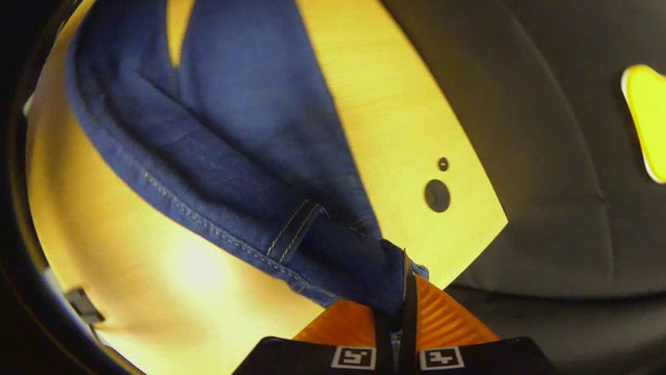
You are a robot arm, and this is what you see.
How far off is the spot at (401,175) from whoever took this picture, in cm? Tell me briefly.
In camera coordinates, the spot at (401,175) has a depth of 35.5 centimetres.
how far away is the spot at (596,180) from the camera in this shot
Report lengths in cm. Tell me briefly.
The spot at (596,180) has a depth from the camera of 21.6 centimetres.
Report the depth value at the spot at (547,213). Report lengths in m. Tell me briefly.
The depth of the spot at (547,213) is 0.332 metres.
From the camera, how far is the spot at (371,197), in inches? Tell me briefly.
The spot at (371,197) has a depth from the camera of 13.2 inches.
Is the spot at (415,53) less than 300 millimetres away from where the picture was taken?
no
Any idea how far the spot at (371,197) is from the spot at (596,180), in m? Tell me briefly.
From the spot at (371,197) to the spot at (596,180) it is 0.328 metres.
